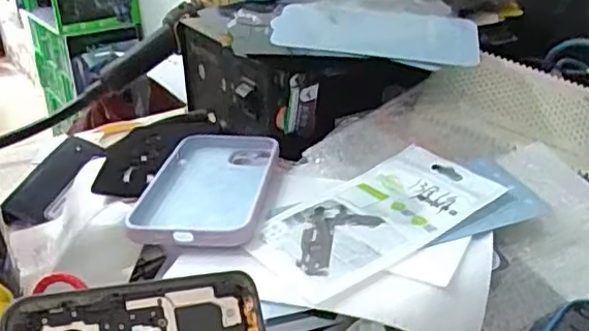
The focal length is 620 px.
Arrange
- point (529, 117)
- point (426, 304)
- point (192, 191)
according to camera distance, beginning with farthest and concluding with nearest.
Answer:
point (529, 117), point (192, 191), point (426, 304)

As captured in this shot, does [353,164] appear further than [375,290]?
Yes

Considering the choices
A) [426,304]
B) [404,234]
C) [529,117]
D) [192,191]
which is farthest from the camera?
[529,117]

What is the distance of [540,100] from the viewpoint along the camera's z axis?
47.5 centimetres

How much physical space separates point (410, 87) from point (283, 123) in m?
0.102

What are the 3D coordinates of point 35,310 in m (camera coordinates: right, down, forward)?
(-0.071, 0.040, 0.172)

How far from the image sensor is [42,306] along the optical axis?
172 millimetres

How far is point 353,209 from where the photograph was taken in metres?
0.383

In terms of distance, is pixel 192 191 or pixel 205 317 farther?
pixel 192 191

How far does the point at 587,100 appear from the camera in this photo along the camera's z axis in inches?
18.49

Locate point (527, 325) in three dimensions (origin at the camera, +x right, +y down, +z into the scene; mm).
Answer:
(119, 81, 318)

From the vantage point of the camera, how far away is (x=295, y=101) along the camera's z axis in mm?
487

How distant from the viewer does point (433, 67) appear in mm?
448

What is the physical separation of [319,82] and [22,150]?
341mm

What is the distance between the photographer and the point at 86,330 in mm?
174

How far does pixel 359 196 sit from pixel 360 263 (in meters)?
0.067

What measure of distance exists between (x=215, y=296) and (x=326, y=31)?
0.311 metres

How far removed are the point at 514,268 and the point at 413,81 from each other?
0.598 feet

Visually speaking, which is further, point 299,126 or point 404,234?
point 299,126

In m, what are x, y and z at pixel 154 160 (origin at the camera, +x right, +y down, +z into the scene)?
(-0.105, -0.004, 0.471)

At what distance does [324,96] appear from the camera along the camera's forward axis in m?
0.486

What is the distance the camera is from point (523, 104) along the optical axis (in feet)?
1.545

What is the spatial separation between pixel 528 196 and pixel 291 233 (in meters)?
0.152
